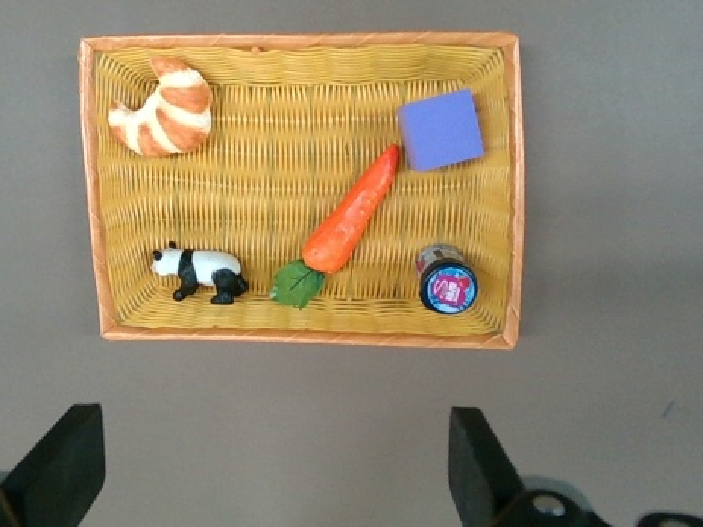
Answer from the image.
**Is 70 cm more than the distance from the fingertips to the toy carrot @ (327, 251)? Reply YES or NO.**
YES

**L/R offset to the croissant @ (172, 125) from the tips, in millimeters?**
Left 122 mm

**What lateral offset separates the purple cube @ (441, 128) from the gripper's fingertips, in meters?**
Right 0.122 m

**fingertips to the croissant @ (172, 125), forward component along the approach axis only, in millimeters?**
~397 mm

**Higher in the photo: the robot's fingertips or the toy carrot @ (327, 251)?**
The toy carrot @ (327, 251)

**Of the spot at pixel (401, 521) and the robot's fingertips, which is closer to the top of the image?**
The robot's fingertips

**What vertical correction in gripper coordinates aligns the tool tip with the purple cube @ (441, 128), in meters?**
Up 0.110 m

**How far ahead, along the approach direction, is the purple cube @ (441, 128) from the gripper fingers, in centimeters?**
~36.2 cm

